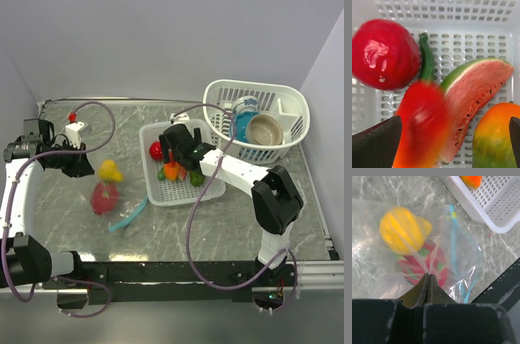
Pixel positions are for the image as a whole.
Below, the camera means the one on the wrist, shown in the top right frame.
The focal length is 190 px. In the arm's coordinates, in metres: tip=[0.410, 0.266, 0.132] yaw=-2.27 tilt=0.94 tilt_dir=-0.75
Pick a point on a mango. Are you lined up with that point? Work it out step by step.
Mango: at (496, 152)
Going straight down, the gripper lands at: (453, 118)
Error right in the picture ~ 0.045 m
Error up in the picture ~ -0.035 m
Picture right, in the arm's axes = (cos(yaw), sin(yaw)) = (cos(-2.27), sin(-2.27)) = (-0.644, -0.765)
Picture up, in the arm's axes = (-sin(yaw), cos(yaw)) = (0.765, -0.644)
Move = error right * picture right + error up * picture up = 0.045 * (-0.644, -0.765) + (-0.035) * (0.765, -0.644) = (-0.056, -0.012) m
Goal = tip + move = (0.410, 0.266) + (-0.056, -0.012) = (0.354, 0.254) m
Length of the move = sqrt((-0.056)**2 + (-0.012)**2) = 0.057 m
Lined up (within 0.02 m)? 0.057 >= 0.02, so no
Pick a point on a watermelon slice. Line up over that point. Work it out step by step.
Watermelon slice: at (474, 94)
Going straight down, the gripper lands at: (453, 118)
Error right in the picture ~ 0.026 m
Error up in the picture ~ 0.028 m
Picture right, in the arm's axes = (cos(yaw), sin(yaw)) = (cos(-2.27), sin(-2.27)) = (-0.644, -0.765)
Picture up, in the arm's axes = (-sin(yaw), cos(yaw)) = (0.765, -0.644)
Move = error right * picture right + error up * picture up = 0.026 * (-0.644, -0.765) + 0.028 * (0.765, -0.644) = (0.005, -0.038) m
Goal = tip + move = (0.410, 0.266) + (0.005, -0.038) = (0.415, 0.228) m
Length of the move = sqrt(0.005**2 + (-0.038)**2) = 0.038 m
Lined up already (within 0.02 m)? 0.038 >= 0.02, so no
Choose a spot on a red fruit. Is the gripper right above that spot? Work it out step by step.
Red fruit: at (382, 53)
Going straight down, the gripper lands at: (453, 118)
Error right in the picture ~ -0.068 m
Error up in the picture ~ 0.063 m
Picture right, in the arm's axes = (cos(yaw), sin(yaw)) = (cos(-2.27), sin(-2.27)) = (-0.644, -0.765)
Picture up, in the arm's axes = (-sin(yaw), cos(yaw)) = (0.765, -0.644)
Move = error right * picture right + error up * picture up = -0.068 * (-0.644, -0.765) + 0.063 * (0.765, -0.644) = (0.092, 0.011) m
Goal = tip + move = (0.410, 0.266) + (0.092, 0.011) = (0.502, 0.277) m
Length of the move = sqrt(0.092**2 + 0.011**2) = 0.093 m
Lined up (within 0.02 m)? 0.093 >= 0.02, so no
